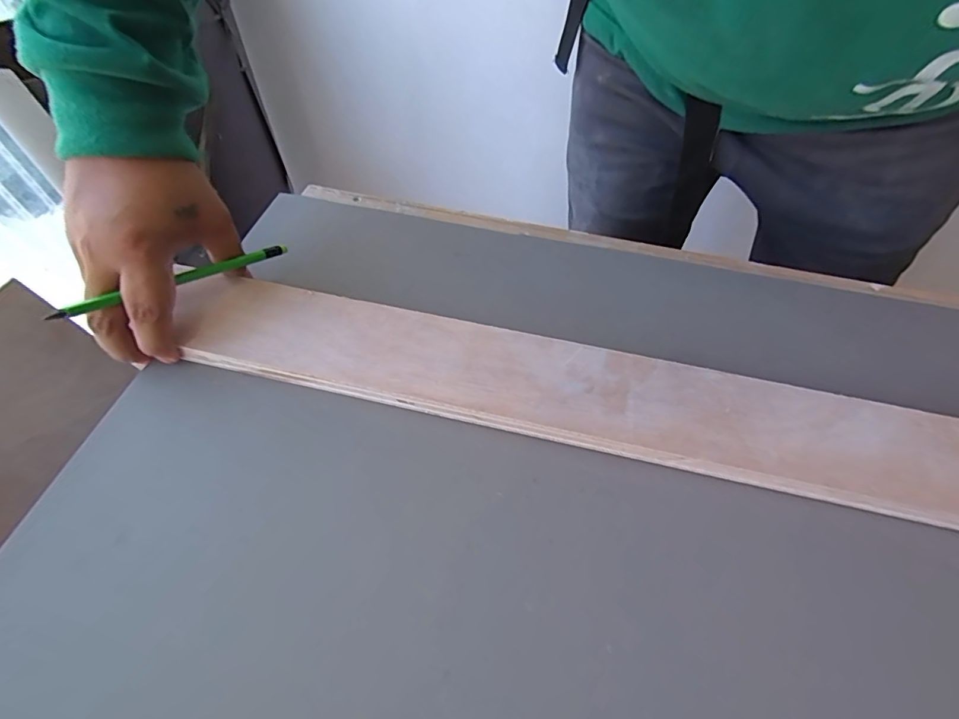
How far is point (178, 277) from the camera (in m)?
0.304
